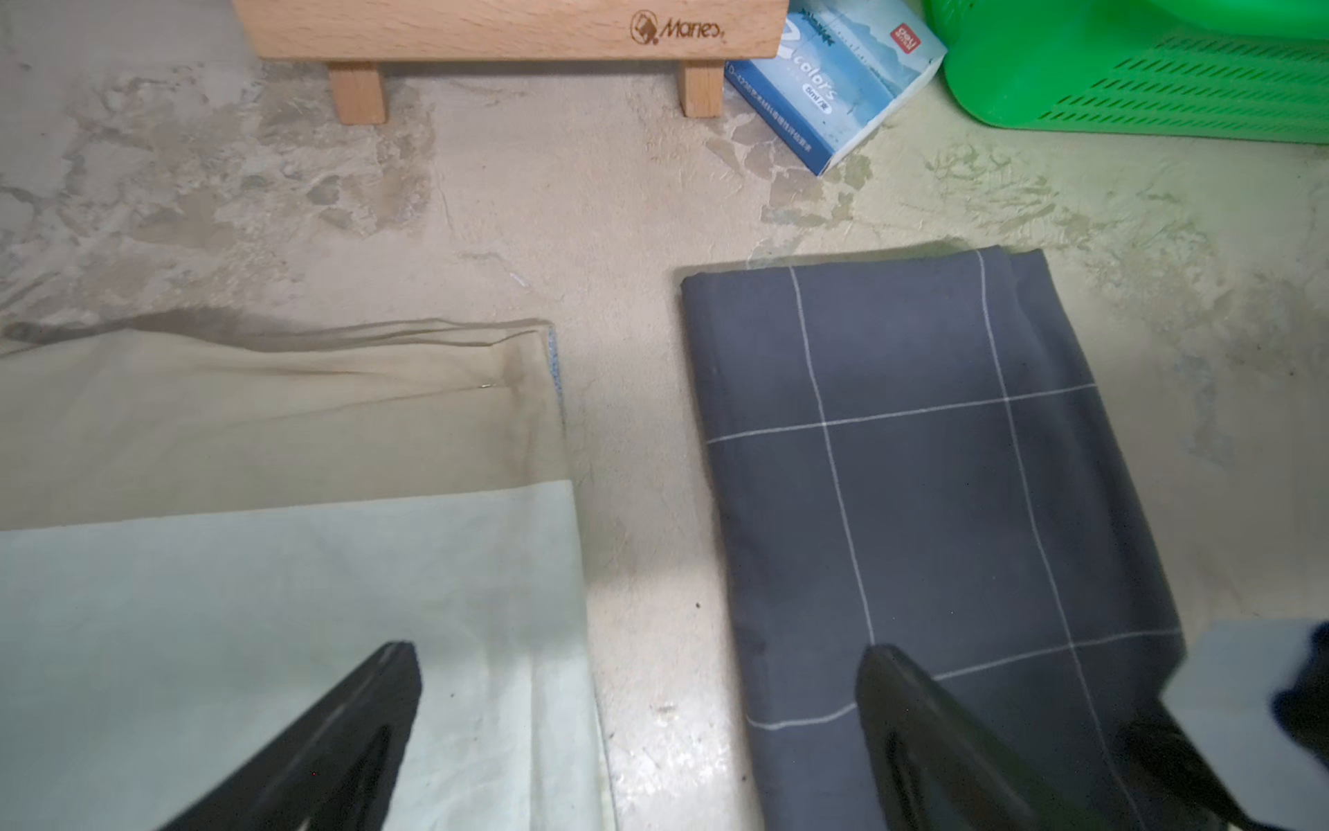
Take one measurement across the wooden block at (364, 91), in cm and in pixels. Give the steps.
Real span: about 2.1 cm
Endpoints: (333, 96), (384, 88)
Span in the image = sqrt((384 - 333)^2 + (96 - 88)^2) = 52 px
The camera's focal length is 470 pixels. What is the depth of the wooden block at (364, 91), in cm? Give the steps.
Distance = focal length * real span / span in the image = 470 * 2.1 / 52 = 19.0 cm
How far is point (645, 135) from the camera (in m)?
0.223
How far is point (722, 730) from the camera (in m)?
0.176
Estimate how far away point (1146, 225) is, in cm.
25.3
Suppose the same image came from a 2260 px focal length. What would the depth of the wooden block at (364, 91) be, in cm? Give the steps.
Distance = focal length * real span / span in the image = 2260 * 2.1 / 52 = 91.3 cm
